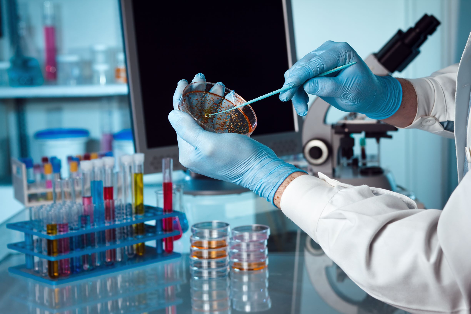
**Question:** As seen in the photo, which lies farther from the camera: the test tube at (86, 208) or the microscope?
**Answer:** the microscope

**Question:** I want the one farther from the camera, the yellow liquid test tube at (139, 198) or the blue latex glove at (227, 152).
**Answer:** the yellow liquid test tube

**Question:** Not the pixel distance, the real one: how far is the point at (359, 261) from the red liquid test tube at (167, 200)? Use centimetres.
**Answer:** about 39.6cm

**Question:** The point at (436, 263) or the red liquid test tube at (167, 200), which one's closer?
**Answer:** the point at (436, 263)

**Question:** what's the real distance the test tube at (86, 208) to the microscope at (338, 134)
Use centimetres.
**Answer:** about 58.3cm

